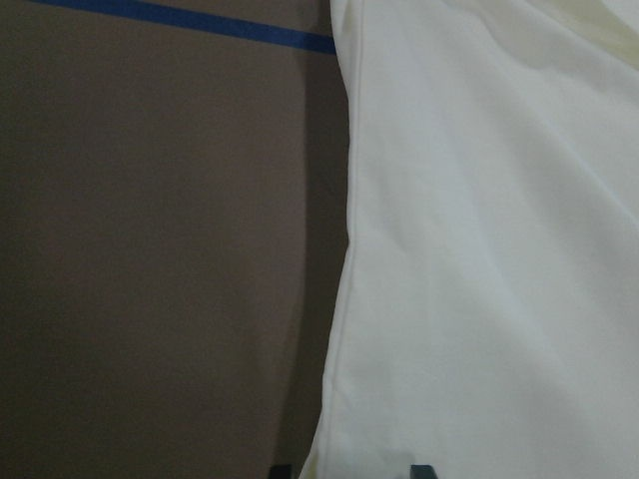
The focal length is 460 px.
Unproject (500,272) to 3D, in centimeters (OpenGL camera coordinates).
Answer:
(7.9, -1.3, -20.2)

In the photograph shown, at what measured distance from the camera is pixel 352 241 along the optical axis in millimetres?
191

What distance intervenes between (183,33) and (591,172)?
207 millimetres

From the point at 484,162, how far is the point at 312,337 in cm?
11.6

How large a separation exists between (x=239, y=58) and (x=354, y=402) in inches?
6.13

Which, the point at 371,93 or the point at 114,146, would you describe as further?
the point at 371,93

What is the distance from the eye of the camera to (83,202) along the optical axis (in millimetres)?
177

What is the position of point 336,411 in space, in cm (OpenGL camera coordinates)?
(0.6, -6.1, -16.8)

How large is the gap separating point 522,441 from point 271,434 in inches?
3.90

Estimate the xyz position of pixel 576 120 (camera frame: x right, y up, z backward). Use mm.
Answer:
(133, 63, -240)

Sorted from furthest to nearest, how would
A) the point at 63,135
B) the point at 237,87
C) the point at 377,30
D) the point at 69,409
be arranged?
the point at 377,30 → the point at 237,87 → the point at 63,135 → the point at 69,409

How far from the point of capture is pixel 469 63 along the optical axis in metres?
0.23

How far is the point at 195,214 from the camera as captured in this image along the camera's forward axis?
18.5 centimetres

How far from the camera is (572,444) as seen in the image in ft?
0.61

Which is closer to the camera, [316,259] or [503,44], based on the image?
[316,259]

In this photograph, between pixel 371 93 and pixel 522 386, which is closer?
pixel 522 386

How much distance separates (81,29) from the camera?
0.20 meters

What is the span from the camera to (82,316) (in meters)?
0.17

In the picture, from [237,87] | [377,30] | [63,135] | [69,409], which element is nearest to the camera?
[69,409]

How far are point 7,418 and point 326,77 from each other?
0.18 meters

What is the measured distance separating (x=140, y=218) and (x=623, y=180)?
0.23 metres

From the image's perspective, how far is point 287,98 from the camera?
0.686 feet

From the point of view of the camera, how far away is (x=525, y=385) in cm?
18.9
